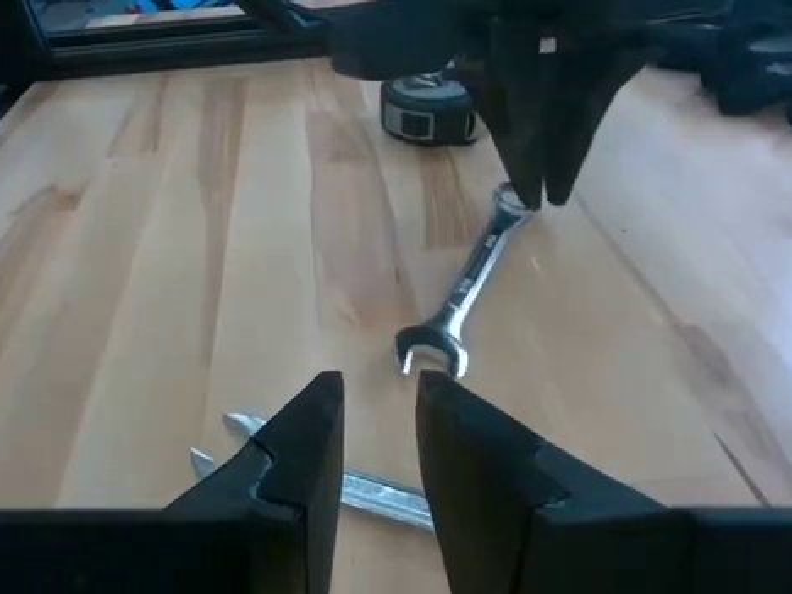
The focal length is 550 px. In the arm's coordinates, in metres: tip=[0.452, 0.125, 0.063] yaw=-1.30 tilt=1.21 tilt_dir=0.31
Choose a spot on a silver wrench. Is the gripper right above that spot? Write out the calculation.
Silver wrench: pixel (437, 335)
Spot straight below the gripper: (405, 561)
Offset right in the image ≈ 0.018 m
Offset up in the image ≈ 0.083 m
Image right, in the arm's axes = (cos(yaw), sin(yaw)) = (cos(-1.30), sin(-1.30)) = (0.267, -0.964)
Image up, in the arm's axes = (-sin(yaw), cos(yaw)) = (0.964, 0.267)
Move = offset right × image right + offset up × image up = 0.018 × (0.267, -0.964) + 0.083 × (0.964, 0.267) = (0.085, 0.005) m
Goal = tip + move = (0.452, 0.125) + (0.085, 0.005) = (0.537, 0.130) m
Length of the move = √(0.085² + 0.005²) = 0.085 m
Lined up (within 0.02 m)? 0.085 ≥ 0.02, so no
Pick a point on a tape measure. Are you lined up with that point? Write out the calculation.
Tape measure: pixel (429, 117)
Spot straight below the gripper: (405, 561)
Offset right in the image ≈ 0.033 m
Offset up in the image ≈ 0.252 m
Image right, in the arm's axes = (cos(yaw), sin(yaw)) = (cos(-1.30), sin(-1.30)) = (0.267, -0.964)
Image up, in the arm's axes = (-sin(yaw), cos(yaw)) = (0.964, 0.267)
Move = offset right × image right + offset up × image up = 0.033 × (0.267, -0.964) + 0.252 × (0.964, 0.267) = (0.252, 0.035) m
Goal = tip + move = (0.452, 0.125) + (0.252, 0.035) = (0.704, 0.160) m
Length of the move = √(0.252² + 0.035²) = 0.254 m
Lined up (within 0.02 m)? 0.254 ≥ 0.02, so no
